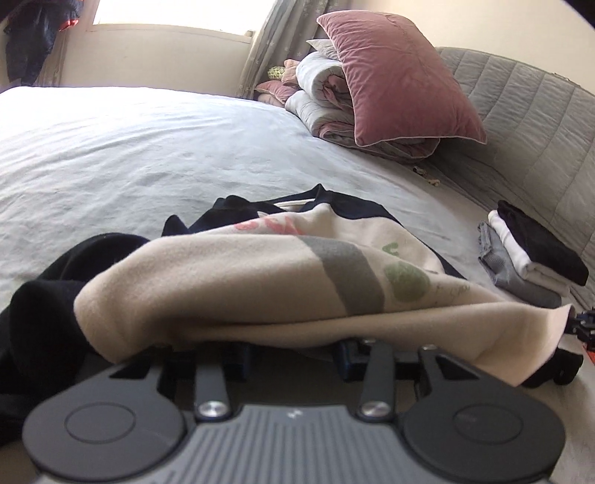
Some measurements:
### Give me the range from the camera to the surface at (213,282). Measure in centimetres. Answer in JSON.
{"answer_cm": 8.8}

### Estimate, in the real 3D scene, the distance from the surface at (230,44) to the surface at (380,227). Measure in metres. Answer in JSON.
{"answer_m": 2.282}

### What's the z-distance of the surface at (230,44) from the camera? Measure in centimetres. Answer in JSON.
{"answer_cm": 167.4}

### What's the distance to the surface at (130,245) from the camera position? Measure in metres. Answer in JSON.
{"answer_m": 0.132}

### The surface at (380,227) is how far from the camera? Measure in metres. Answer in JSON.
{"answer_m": 0.279}

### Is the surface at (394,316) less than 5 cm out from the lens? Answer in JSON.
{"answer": false}

